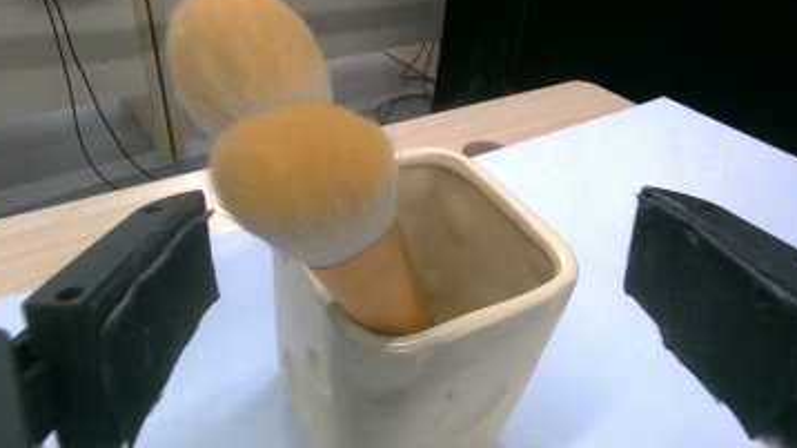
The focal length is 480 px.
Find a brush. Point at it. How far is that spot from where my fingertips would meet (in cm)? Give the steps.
Where the fingertips would meet: at (413, 212), depth ≈ 11.4 cm
Brush: at (248, 67), depth ≈ 12.1 cm
Ahead = object depth - fingertip depth = 12.1 - 11.4 = 0.7 cm
Right of the fingertips ≈ -4.1 cm
Down from the fingertips ≈ -3.6 cm
Distance = √(ahead² + right² + down²) = √(0.7² + (-4.1)² + (-3.6)²) = 5.5 cm
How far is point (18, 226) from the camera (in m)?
0.318
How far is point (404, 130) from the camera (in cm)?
46.5
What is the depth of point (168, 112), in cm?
137.4
